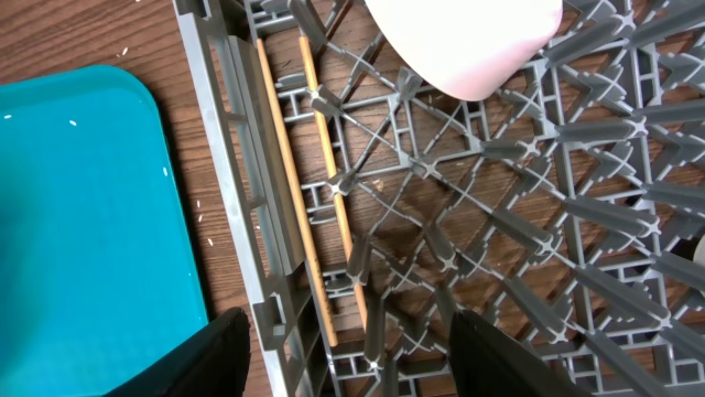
(1) If I'm looking through this camera, how far away is the chopsticks located at column 339, row 212 (millimetres)? Leave out the unit.
Solution: 260
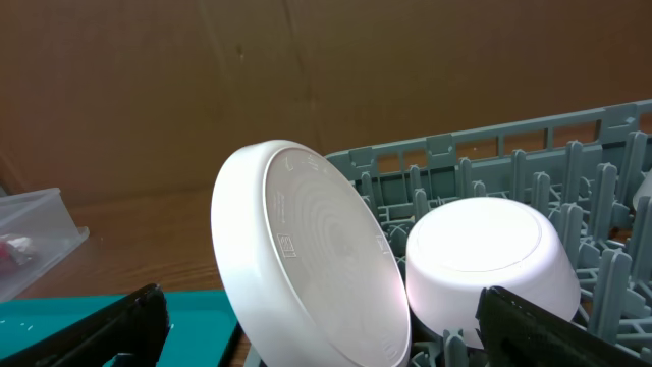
(2) If I'm looking through this camera, how far away is pixel column 212, row 339 (millimetres)? Leave out the unit.
Solution: 328
